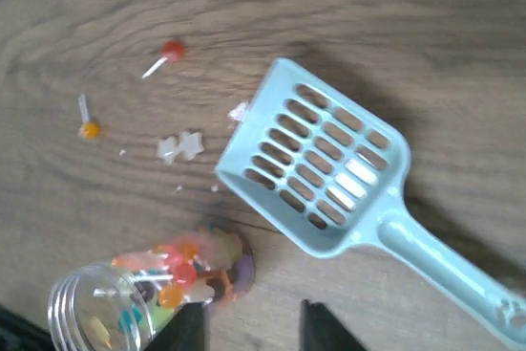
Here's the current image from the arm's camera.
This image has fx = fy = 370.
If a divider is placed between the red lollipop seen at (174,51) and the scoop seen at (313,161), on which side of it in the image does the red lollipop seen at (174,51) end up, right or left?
left

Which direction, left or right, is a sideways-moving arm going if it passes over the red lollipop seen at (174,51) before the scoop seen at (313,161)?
right

